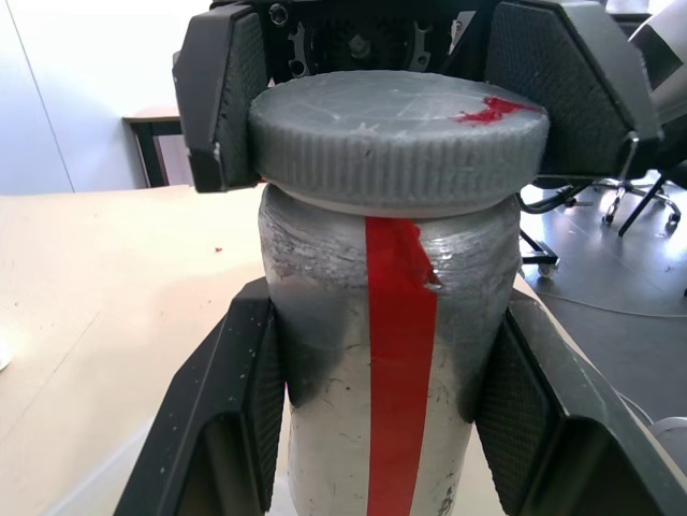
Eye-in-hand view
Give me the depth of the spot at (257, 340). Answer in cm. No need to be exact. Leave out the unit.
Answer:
7
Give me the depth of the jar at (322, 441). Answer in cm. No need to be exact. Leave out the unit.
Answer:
8
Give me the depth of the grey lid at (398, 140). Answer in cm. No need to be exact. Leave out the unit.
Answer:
5
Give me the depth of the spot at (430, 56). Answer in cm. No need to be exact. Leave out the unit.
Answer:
12
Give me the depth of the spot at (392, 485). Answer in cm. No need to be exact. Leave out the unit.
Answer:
8
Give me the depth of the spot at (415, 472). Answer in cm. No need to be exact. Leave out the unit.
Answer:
8
